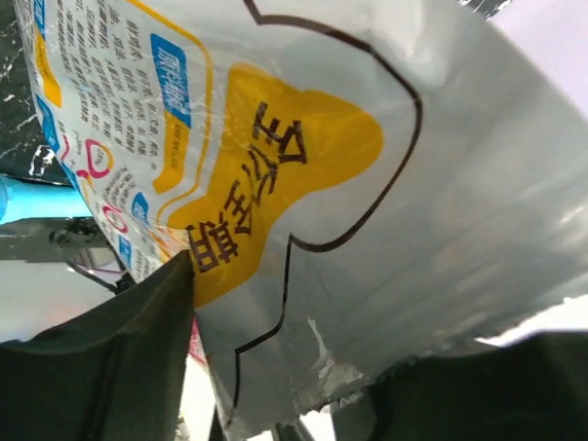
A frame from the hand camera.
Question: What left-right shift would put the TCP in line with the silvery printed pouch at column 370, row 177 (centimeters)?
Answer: For the fingers to line up with the silvery printed pouch at column 370, row 177, the hand should shift 2.4 cm to the right.

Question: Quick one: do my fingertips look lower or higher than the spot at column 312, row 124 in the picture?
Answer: In the picture, the fingertips appear lower than the spot at column 312, row 124.

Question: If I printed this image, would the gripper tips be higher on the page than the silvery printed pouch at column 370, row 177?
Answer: No.

